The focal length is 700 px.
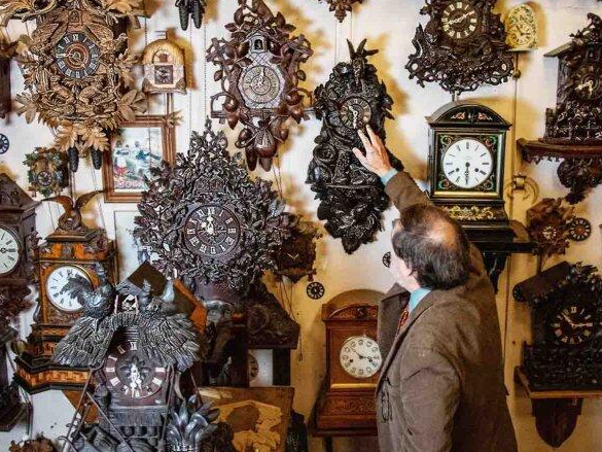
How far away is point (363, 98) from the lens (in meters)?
3.14

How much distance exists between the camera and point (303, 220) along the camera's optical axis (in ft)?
11.4

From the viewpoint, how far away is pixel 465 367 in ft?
7.19

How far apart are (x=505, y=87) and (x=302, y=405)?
1.91 metres

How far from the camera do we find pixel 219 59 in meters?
3.22

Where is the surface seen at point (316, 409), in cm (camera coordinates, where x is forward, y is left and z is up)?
(331, -8, -85)

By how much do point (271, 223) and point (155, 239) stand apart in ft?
1.67

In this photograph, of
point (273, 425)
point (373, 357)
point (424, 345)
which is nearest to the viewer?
point (424, 345)

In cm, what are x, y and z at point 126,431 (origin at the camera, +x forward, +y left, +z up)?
(248, 59, -70)

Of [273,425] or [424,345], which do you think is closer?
[424,345]

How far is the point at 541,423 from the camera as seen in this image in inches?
140

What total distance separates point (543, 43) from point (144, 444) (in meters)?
2.45

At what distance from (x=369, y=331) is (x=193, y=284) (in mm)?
825

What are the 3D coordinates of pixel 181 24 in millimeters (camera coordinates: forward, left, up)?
(3234, 538, 920)

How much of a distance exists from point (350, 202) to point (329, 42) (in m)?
0.76

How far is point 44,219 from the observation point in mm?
3612

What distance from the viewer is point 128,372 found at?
2436mm

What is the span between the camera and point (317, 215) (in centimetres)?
344

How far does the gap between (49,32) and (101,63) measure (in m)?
0.25

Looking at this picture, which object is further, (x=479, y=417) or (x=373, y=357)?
(x=373, y=357)

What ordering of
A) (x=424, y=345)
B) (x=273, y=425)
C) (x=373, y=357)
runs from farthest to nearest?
(x=373, y=357) > (x=273, y=425) > (x=424, y=345)

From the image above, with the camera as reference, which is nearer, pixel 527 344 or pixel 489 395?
pixel 489 395

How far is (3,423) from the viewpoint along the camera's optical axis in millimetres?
3605
